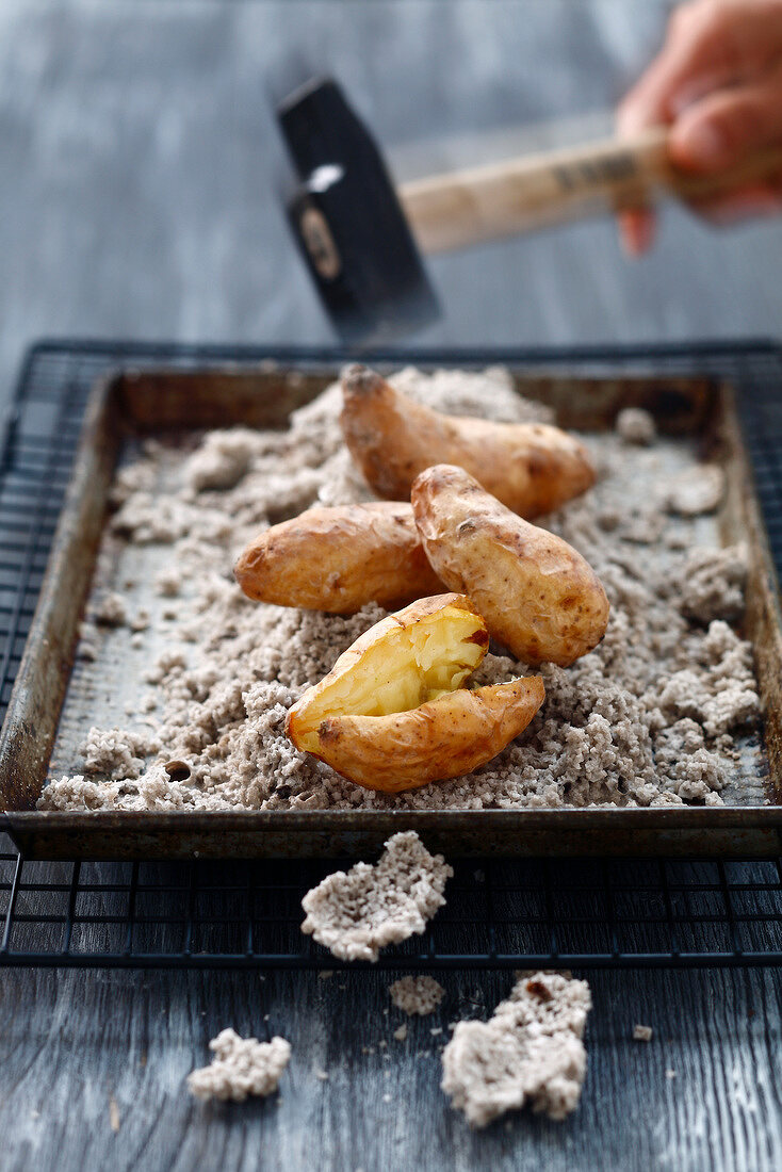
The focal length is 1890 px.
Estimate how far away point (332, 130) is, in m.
0.749
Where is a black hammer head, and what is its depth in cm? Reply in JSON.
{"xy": [351, 222], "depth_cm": 74.4}
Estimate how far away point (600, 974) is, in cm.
57.5
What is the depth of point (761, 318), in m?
0.966
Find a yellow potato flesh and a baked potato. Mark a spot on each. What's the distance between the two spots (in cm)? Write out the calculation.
Yellow potato flesh: pixel (398, 671), depth ≈ 57.7 cm
Baked potato: pixel (411, 702), depth ≈ 57.8 cm
Gap in the image plane ≈ 1.0 cm
Depth gap = 57.8 − 57.7 = 0.1 cm
Straight-line distance = √(gap in the image plane² + depth gap²) = √(1.0² + 0.1²) = 1.0 cm
